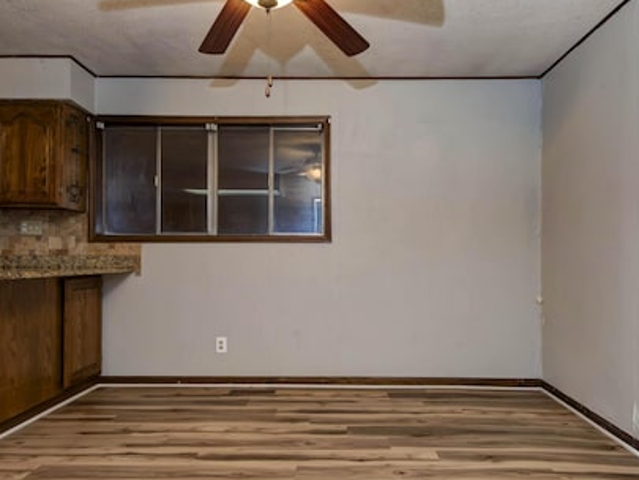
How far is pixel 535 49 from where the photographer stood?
316 centimetres

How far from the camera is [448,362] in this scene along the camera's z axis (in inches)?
140

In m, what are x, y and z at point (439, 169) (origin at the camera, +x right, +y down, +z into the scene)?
(0.94, -0.55, 3.63)

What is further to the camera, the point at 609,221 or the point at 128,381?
the point at 128,381

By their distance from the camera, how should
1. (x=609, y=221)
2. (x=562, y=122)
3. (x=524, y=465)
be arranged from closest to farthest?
(x=524, y=465) < (x=609, y=221) < (x=562, y=122)

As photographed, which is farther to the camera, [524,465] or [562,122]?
[562,122]

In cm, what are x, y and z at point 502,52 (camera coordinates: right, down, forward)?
(127, -129, 322)

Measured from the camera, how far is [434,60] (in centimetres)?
335

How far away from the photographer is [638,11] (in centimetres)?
242

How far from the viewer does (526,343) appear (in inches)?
139

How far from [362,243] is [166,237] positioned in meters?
1.53

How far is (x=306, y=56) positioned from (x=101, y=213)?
200 cm

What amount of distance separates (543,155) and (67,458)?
3.67 m

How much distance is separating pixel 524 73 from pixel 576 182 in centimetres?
104

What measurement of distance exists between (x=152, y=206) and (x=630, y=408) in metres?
3.52

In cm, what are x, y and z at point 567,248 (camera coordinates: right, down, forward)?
(172, 6, 314)

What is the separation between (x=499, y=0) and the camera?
257 cm

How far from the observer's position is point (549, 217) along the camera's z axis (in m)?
3.42

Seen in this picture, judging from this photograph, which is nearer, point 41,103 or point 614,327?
point 614,327

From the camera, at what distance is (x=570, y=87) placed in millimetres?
3144

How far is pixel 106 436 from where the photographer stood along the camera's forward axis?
266 centimetres

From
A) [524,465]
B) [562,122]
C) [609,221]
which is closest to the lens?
[524,465]

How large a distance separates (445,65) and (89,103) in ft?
8.89
